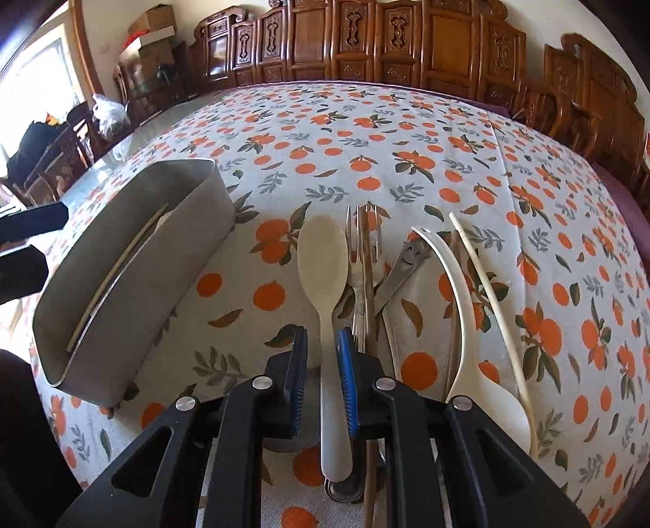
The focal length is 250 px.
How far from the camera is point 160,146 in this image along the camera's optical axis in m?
0.39

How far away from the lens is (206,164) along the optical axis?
17.5 centimetres

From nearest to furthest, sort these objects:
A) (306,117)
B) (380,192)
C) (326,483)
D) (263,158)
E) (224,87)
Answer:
1. (326,483)
2. (380,192)
3. (263,158)
4. (306,117)
5. (224,87)

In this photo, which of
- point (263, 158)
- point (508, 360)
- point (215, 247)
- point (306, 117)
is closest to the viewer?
point (508, 360)

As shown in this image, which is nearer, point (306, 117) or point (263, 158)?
point (263, 158)

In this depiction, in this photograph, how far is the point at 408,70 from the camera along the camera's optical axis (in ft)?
2.65

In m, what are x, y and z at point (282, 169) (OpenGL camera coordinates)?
(-0.044, 0.111, -0.247)

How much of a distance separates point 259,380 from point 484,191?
254 millimetres

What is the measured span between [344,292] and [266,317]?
0.05 m

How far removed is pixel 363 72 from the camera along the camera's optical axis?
0.90m

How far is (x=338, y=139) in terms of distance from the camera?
27.9 centimetres

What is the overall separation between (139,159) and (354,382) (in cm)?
56.1

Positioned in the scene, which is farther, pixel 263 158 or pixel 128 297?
pixel 263 158

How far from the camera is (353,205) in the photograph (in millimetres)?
202

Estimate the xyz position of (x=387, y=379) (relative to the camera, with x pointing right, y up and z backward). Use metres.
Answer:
(0.022, -0.036, -0.078)

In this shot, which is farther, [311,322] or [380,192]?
[380,192]

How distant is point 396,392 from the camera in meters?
0.07

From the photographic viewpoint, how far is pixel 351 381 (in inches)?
3.18

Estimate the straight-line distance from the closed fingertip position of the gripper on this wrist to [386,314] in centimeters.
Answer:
4.1

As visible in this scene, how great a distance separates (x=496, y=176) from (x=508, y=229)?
92 millimetres

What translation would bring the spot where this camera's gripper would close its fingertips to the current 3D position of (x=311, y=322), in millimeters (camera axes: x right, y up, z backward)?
(-8, 8, -16)

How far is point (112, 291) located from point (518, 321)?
252mm

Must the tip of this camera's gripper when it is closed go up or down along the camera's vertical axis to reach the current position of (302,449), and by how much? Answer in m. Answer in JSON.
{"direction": "down", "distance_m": 0.052}

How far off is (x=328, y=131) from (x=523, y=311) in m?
0.30

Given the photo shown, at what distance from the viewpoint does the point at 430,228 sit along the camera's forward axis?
0.18m

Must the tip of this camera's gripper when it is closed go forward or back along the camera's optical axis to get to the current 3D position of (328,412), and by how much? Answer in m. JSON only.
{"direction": "back", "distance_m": 0.026}

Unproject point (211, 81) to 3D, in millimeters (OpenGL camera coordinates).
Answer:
(-788, 1359, -1238)
